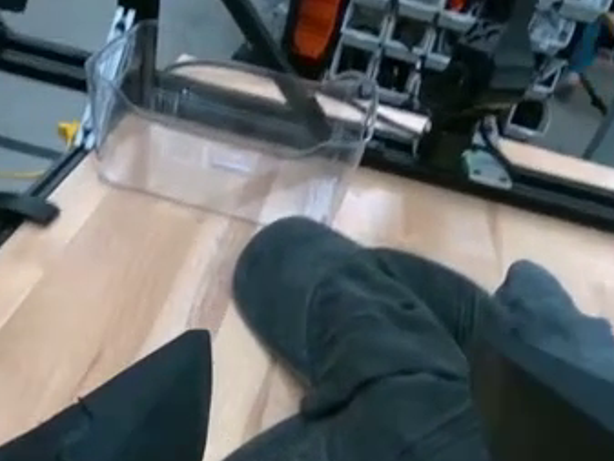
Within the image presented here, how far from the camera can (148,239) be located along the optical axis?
0.503 meters

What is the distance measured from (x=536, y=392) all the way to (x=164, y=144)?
1.598 ft

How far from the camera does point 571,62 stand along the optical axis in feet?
7.381

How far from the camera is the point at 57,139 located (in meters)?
2.215

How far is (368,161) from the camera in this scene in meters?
0.690

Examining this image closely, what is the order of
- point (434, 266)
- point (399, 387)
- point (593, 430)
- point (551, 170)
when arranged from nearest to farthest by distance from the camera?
point (593, 430) → point (399, 387) → point (434, 266) → point (551, 170)

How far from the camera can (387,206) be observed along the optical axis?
631 millimetres

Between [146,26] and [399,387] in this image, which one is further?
[146,26]

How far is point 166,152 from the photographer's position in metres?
0.534

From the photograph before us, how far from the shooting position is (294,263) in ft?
1.483

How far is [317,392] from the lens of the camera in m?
0.380

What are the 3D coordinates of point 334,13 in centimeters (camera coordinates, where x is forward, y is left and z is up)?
(259.0, -11.5, 93.6)

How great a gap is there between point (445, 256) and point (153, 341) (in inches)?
11.87

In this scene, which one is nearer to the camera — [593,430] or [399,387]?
[593,430]

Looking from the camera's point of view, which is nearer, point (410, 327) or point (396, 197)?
point (410, 327)

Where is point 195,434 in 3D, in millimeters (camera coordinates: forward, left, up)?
(91, 18, -32)

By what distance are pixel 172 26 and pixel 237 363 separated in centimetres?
41.5

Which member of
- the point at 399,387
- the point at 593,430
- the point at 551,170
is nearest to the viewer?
the point at 593,430

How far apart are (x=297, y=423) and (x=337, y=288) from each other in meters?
0.096

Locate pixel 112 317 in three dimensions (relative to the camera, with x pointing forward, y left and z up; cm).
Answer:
(42.1, 14.3, -6.4)

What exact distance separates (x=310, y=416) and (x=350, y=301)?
80mm

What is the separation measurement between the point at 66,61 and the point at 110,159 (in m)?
0.235

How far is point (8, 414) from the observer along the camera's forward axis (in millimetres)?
342
